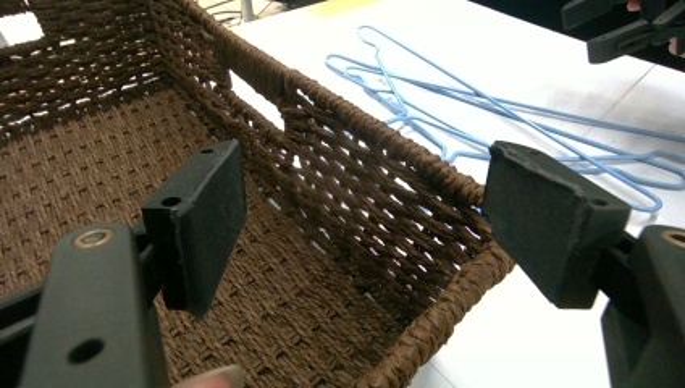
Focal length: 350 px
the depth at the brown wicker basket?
From the lens, the brown wicker basket is about 8.4 inches away.
